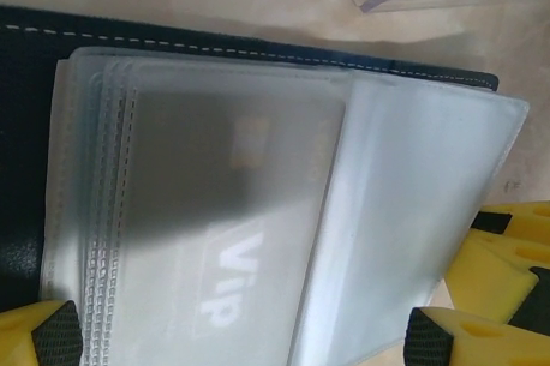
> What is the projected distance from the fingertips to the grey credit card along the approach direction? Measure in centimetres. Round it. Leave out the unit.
2
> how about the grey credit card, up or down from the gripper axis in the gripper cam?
up
